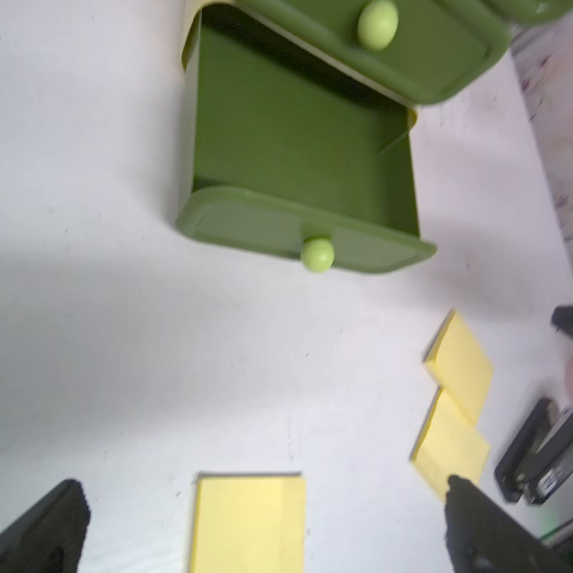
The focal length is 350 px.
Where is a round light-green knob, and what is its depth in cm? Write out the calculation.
Location: (379, 18)
Endpoints: (359, 17), (396, 30)
Size in pixels = √((396 - 359)² + (30 - 17)²) = 39 px
True size ≈ 2.3 cm
Distance from the camera = focal length × true size / size in pixels = 350 × 2.3 / 39 = 20.6 cm
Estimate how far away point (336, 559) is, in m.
0.248
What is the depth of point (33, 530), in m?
0.076
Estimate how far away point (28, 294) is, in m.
0.193
